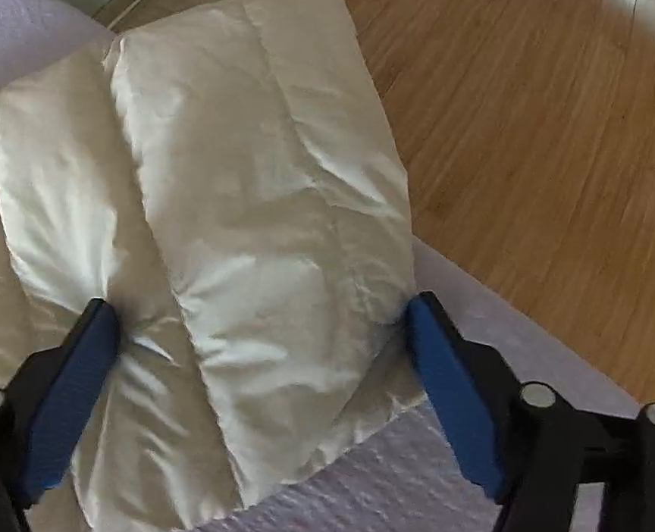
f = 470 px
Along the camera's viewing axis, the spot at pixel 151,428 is 0.11 metres out.
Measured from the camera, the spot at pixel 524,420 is 0.08 metres away.
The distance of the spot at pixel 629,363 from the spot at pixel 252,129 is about 0.94 metres.
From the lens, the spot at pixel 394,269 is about 0.12 metres away.
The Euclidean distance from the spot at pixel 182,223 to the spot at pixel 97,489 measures 0.08 metres.
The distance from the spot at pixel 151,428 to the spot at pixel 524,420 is 0.09 metres.
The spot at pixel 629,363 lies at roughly 0.77 metres from the camera.
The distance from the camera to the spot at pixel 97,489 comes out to 0.10 metres.
